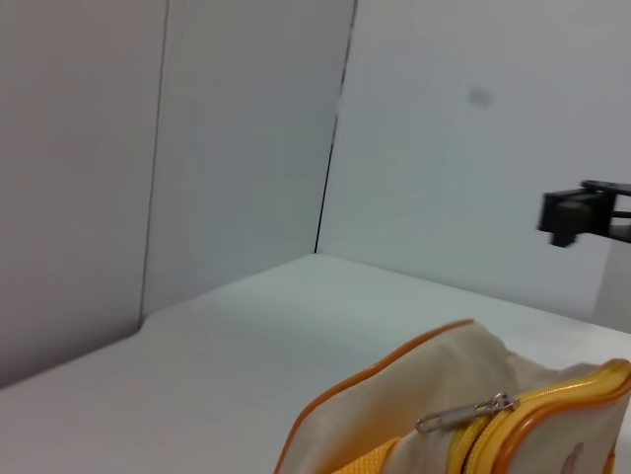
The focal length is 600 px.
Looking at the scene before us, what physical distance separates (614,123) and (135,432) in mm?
681

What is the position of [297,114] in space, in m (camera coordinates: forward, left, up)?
(0.800, 0.015, 0.167)

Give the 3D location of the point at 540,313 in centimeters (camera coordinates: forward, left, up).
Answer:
(80.7, -30.9, -9.9)

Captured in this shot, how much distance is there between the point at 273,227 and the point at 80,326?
34.3 cm

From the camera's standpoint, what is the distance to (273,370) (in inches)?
20.74

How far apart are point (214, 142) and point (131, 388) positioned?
279mm

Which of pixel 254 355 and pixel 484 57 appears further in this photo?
pixel 484 57

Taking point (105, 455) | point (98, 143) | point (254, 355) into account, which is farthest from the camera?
point (254, 355)

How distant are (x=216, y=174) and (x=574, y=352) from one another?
44.5 centimetres

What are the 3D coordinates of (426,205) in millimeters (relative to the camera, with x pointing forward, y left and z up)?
(888, -174, 50)

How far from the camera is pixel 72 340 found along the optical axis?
50.9 cm

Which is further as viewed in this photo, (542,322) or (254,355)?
(542,322)

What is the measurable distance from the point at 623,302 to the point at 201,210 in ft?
1.86

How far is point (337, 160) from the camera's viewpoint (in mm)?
939

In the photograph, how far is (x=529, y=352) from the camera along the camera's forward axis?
660 millimetres

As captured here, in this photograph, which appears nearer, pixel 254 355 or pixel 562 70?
pixel 254 355

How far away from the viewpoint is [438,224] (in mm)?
884

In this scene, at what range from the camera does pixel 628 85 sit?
0.76 metres

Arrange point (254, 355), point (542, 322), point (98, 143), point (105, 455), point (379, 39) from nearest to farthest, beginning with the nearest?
point (105, 455)
point (98, 143)
point (254, 355)
point (542, 322)
point (379, 39)

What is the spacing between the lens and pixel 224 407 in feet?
1.50

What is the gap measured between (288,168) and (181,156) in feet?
0.79

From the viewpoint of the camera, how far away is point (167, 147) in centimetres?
56.7

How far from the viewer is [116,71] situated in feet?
1.60
